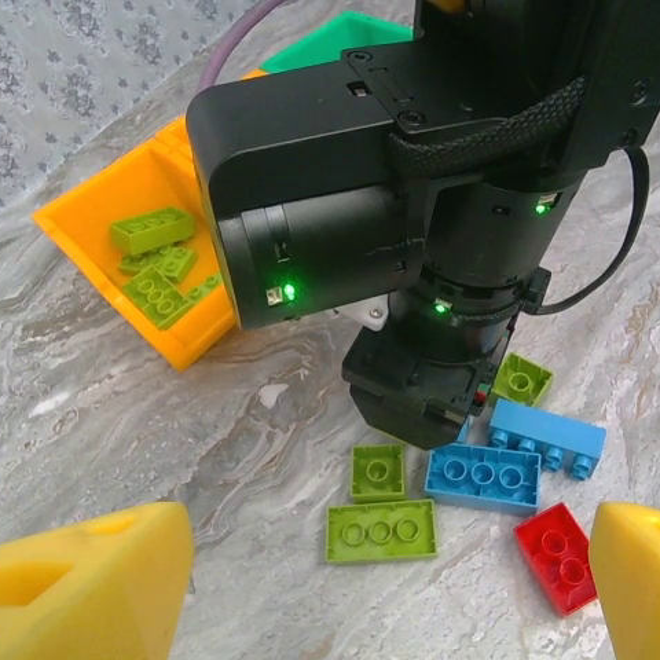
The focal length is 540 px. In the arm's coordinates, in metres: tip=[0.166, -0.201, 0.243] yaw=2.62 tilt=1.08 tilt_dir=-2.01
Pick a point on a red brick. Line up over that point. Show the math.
Red brick: pixel (561, 556)
Spot straight below the gripper: (460, 658)
Offset right in the picture ≈ 0.057 m
Offset up in the picture ≈ 0.045 m
Picture right, in the arm's axes = (cos(yaw), sin(yaw)) = (cos(2.62), sin(2.62)) = (-0.867, 0.498)
Picture up, in the arm's axes = (-sin(yaw), cos(yaw)) = (-0.498, -0.867)
Move = offset right · picture right + offset up · picture up = 0.057 · (-0.867, 0.498) + 0.045 · (-0.498, -0.867) = (-0.072, -0.011) m
Target = tip + move = (0.166, -0.201) + (-0.072, -0.011) = (0.094, -0.212) m
Length of the move = √((-0.072)² + (-0.011)²) = 0.073 m
Lined up before the move (within 0.02 m)? 0.073 ≥ 0.02, so no
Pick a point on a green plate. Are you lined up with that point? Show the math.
Green plate: pixel (380, 531)
Spot straight below the gripper: (460, 658)
Offset right in the picture ≈ -0.042 m
Offset up in the picture ≈ 0.065 m
Picture right, in the arm's axes = (cos(yaw), sin(yaw)) = (cos(2.62), sin(2.62)) = (-0.867, 0.498)
Picture up, in the arm's axes = (-sin(yaw), cos(yaw)) = (-0.498, -0.867)
Move = offset right · picture right + offset up · picture up = -0.042 · (-0.867, 0.498) + 0.065 · (-0.498, -0.867) = (0.004, -0.077) m
Target = tip + move = (0.166, -0.201) + (0.004, -0.077) = (0.170, -0.278) m
Length of the move = √(0.004² + (-0.077)²) = 0.077 m
Lined up (within 0.02 m)? 0.077 ≥ 0.02, so no
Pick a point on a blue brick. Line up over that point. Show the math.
Blue brick: pixel (483, 477)
Spot straight below the gripper: (460, 658)
Offset right in the picture ≈ 0.021 m
Offset up in the picture ≈ 0.090 m
Picture right, in the arm's axes = (cos(yaw), sin(yaw)) = (cos(2.62), sin(2.62)) = (-0.867, 0.498)
Picture up, in the arm's axes = (-sin(yaw), cos(yaw)) = (-0.498, -0.867)
Move = offset right · picture right + offset up · picture up = 0.021 · (-0.867, 0.498) + 0.090 · (-0.498, -0.867) = (-0.063, -0.068) m
Target = tip + move = (0.166, -0.201) + (-0.063, -0.068) = (0.103, -0.269) m
Length of the move = √((-0.063)² + (-0.068)²) = 0.093 m
Lined up before the move (within 0.02 m)? 0.093 ≥ 0.02, so no
